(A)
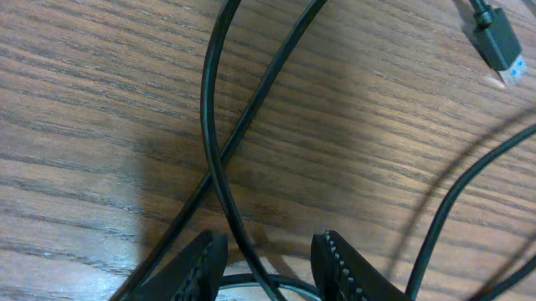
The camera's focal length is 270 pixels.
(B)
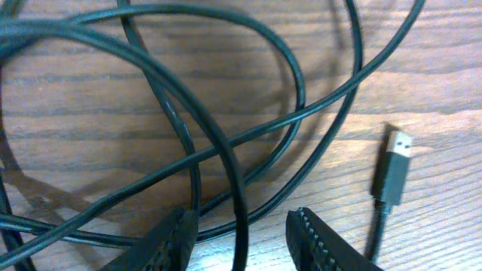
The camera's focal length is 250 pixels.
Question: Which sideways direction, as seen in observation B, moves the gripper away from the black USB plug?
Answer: left

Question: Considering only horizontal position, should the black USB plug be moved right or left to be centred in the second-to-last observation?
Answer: left

